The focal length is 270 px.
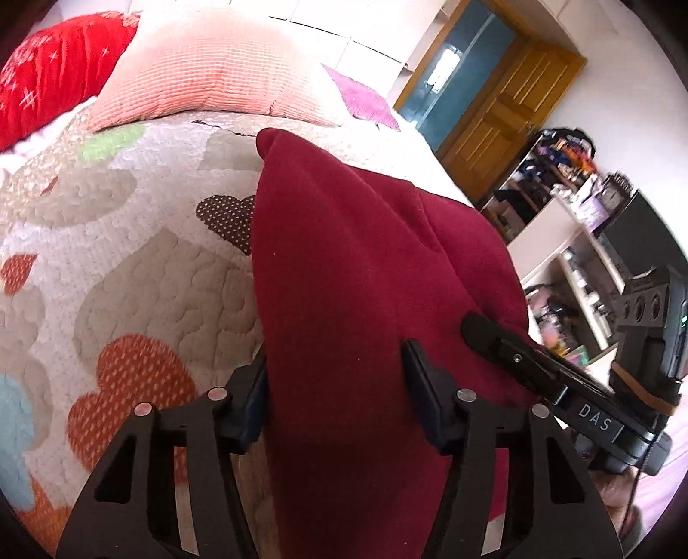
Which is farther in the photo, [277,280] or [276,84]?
[276,84]

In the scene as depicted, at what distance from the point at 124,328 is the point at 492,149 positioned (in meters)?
2.837

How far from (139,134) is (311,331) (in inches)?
12.13

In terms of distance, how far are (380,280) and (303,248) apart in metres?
0.045

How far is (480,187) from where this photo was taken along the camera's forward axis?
7.192ft

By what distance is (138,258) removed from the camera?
144 mm

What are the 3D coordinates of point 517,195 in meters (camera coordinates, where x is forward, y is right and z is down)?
(1.639, 1.375, -0.663)

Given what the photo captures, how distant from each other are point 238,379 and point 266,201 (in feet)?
0.307

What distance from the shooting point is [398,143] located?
1.678 ft

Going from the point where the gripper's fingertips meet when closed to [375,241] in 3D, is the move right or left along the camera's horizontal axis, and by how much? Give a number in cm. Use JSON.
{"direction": "right", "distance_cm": 2.0}

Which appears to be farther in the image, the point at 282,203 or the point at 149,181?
the point at 149,181

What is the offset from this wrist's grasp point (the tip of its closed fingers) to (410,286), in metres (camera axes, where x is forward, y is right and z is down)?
(0.020, 0.041, -0.032)

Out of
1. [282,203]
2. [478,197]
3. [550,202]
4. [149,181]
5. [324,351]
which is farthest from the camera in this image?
[478,197]

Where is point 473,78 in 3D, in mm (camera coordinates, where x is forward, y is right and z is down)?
(2058, 1513, -2296)

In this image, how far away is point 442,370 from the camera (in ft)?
0.305

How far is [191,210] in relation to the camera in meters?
0.187

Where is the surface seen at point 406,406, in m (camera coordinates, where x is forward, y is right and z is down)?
(0.105, 0.029, 0.055)

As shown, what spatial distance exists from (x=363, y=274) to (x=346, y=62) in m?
1.921

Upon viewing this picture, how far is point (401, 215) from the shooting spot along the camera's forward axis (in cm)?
17.9

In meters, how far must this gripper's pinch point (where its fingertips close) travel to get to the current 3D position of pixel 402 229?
0.085

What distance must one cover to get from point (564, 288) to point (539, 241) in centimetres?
34.0

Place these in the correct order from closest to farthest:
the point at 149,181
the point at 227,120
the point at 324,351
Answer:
the point at 324,351 → the point at 149,181 → the point at 227,120

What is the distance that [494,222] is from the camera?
1.897 meters

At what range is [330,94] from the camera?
352 millimetres

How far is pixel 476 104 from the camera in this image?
7.203 feet

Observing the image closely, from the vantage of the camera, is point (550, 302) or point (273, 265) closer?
point (273, 265)

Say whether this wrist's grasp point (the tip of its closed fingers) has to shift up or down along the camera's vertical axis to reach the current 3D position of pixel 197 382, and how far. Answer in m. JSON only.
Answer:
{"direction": "down", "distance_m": 0.020}
